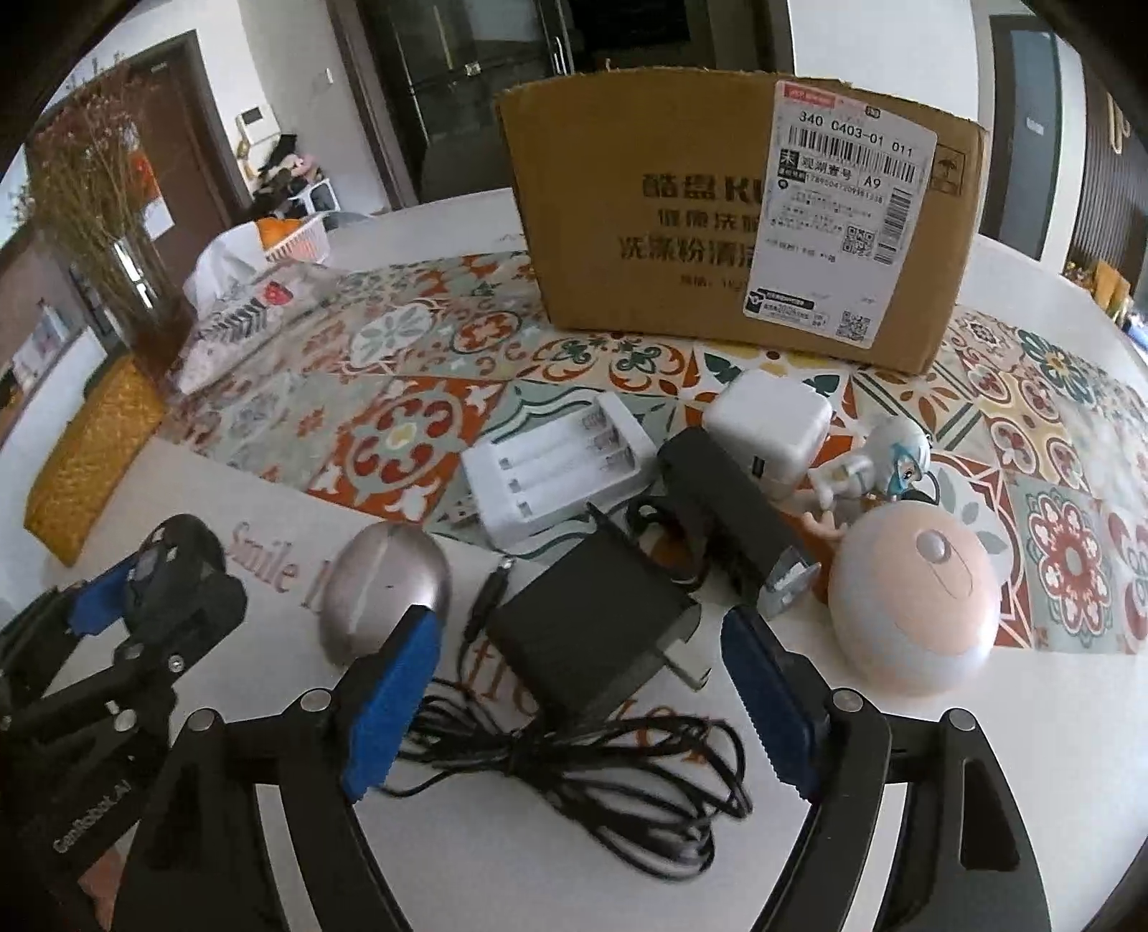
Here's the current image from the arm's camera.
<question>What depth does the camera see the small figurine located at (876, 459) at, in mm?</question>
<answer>132 mm</answer>
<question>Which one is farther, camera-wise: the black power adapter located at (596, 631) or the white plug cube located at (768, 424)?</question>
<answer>the white plug cube</answer>
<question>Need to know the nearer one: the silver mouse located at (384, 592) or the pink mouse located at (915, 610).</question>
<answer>the pink mouse</answer>
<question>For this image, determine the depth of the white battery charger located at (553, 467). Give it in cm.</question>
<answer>18.7 cm</answer>
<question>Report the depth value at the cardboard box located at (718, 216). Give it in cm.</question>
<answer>16.2 cm</answer>
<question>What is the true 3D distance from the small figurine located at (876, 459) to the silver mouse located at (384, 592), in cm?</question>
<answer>17.8 cm</answer>
